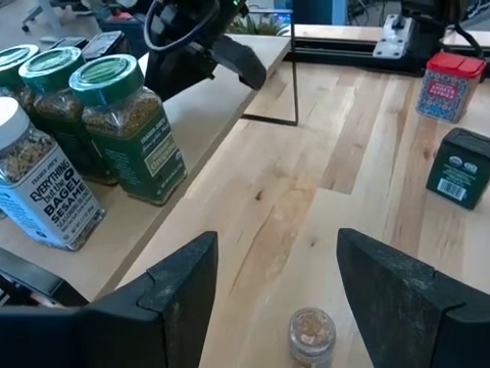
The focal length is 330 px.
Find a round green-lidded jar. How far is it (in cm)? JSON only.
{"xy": [125, 117], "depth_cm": 21.1}
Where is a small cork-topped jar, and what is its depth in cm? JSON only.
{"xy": [310, 335], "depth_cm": 26.9}
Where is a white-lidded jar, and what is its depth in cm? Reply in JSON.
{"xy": [20, 169], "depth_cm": 19.5}
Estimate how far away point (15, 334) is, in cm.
3.5
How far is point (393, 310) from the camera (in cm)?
7.3
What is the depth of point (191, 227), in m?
0.439
